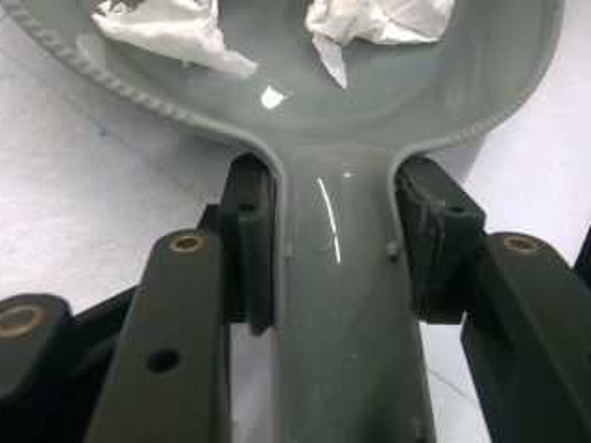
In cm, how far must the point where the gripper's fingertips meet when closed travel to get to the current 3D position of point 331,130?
2.8

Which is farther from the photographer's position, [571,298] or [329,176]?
[329,176]

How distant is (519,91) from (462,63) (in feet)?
0.080

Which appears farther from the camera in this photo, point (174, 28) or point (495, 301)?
point (174, 28)

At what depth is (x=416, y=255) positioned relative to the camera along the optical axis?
0.088m

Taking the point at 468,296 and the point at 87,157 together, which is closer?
the point at 468,296

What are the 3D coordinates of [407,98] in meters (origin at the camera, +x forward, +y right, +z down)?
(0.132, 0.037, -0.041)

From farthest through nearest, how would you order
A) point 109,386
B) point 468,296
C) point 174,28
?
point 174,28 > point 468,296 > point 109,386

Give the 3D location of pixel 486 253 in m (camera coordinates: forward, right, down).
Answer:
(0.077, 0.037, 0.006)

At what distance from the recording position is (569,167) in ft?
0.513

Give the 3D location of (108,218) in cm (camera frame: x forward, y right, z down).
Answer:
(11.2, -5.2, -0.1)

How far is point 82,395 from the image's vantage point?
0.209 feet

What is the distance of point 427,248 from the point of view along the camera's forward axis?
84 mm

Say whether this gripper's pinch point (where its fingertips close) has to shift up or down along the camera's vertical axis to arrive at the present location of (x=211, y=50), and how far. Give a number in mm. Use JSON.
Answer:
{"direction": "up", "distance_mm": 42}

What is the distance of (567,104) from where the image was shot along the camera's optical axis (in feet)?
0.534

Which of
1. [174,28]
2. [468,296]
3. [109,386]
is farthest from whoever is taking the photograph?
[174,28]

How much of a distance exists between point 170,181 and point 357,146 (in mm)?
55

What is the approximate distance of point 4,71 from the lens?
0.113 metres

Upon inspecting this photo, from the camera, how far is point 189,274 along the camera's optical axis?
70 millimetres

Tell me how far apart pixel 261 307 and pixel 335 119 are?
0.066 m

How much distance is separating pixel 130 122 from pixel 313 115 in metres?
0.054

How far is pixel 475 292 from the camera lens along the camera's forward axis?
0.079m

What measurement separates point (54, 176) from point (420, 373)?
0.346 feet

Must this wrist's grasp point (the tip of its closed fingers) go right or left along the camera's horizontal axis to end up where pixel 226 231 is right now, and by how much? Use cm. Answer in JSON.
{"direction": "left", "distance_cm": 2.1}

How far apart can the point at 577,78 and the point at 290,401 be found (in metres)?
0.178

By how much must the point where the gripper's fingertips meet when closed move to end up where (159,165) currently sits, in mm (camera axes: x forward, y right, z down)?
(11, -47, -12)

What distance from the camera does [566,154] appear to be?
0.157 m
